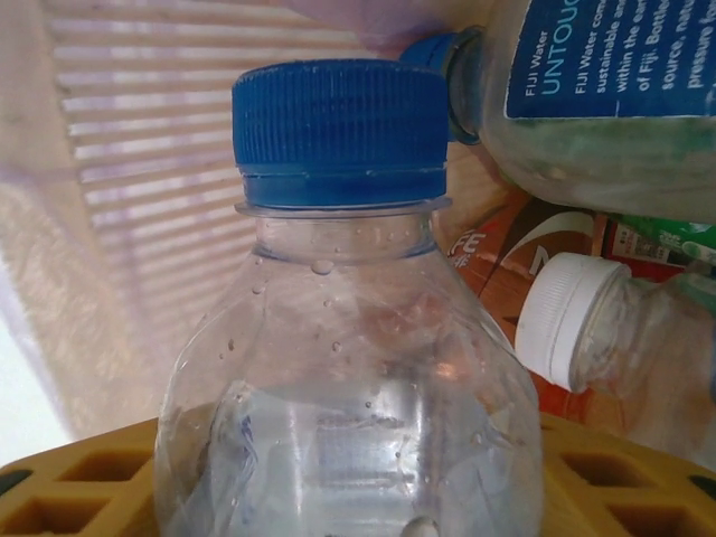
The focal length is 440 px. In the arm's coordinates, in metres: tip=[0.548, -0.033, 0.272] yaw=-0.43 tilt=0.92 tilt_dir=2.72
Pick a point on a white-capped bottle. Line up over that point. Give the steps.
White-capped bottle: pixel (582, 324)
Spot straight below the gripper: (523, 326)
Gap right in the picture: about 0.013 m
Gap up in the picture: about 0.006 m
Picture right, in the arm's axes = (cos(yaw), sin(yaw)) = (cos(-0.43), sin(-0.43)) = (0.909, -0.417)
Picture up, in the arm's axes = (-sin(yaw), cos(yaw)) = (0.417, 0.909)
Move = gap right * picture right + gap up * picture up = 0.013 * (0.909, -0.417) + 0.006 * (0.417, 0.909) = (0.014, 0.000) m
Target = tip + move = (0.548, -0.033) + (0.014, 0.000) = (0.562, -0.033) m
Distance to move = sqrt(0.014^2 + 0.000^2) = 0.014 m
Lined up before the move (within 0.02 m)? 0.014 < 0.02, so yes
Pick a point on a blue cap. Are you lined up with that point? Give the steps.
Blue cap: pixel (340, 134)
Spot straight below the gripper: (523, 326)
Gap right in the picture: about 0.006 m (measured in the arm's xy plane; from this camera angle, the point appears left of the landing spot)
Gap up in the picture: about 0.062 m
Picture right, in the arm's axes = (cos(yaw), sin(yaw)) = (cos(-0.43), sin(-0.43)) = (0.909, -0.417)
Picture up, in the arm's axes = (-sin(yaw), cos(yaw)) = (0.417, 0.909)
Move = gap right * picture right + gap up * picture up = 0.006 * (0.909, -0.417) + 0.062 * (0.417, 0.909) = (0.031, 0.054) m
Target = tip + move = (0.548, -0.033) + (0.031, 0.054) = (0.579, 0.021) m
Distance to move = sqrt(0.031^2 + 0.054^2) = 0.062 m
Lined up (within 0.02 m)? 0.062 >= 0.02, so no
